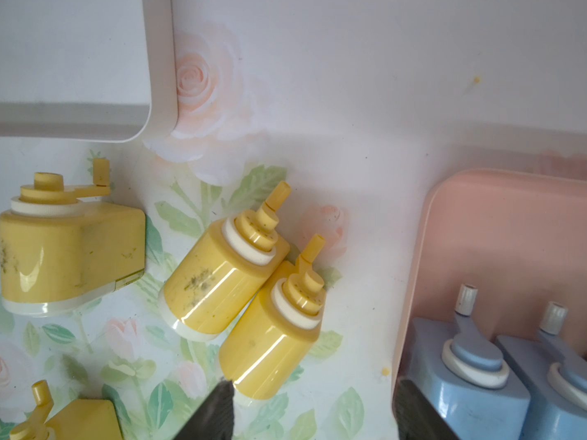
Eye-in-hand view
Given the spot at (118, 91) and the spot at (471, 354), return the one farther from the camera. the spot at (118, 91)
Tell me which of the spot at (288, 403) and the spot at (461, 13) is more distant from the lens. the spot at (288, 403)
I need the actual distance from the spot at (584, 103) to the spot at (118, 91), not the on-screen one. 34.3 cm
From this vantage point, how far off is the spot at (266, 177)? 22.7 cm
Measure how far the spot at (471, 354) and the spot at (461, 13) are from each other. 20.4 cm
